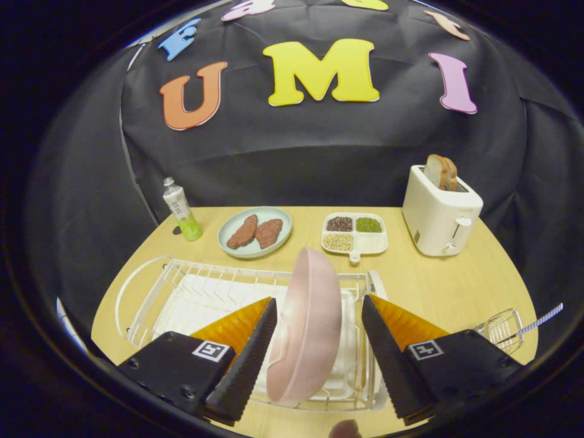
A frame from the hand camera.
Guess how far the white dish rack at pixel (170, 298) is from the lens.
35.3 centimetres
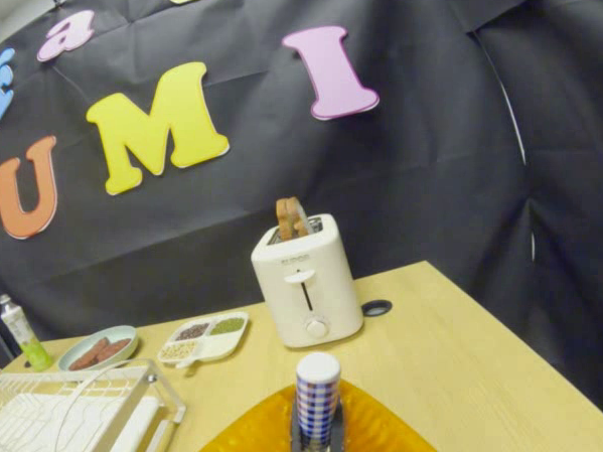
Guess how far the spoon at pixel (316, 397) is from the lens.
8.6 centimetres
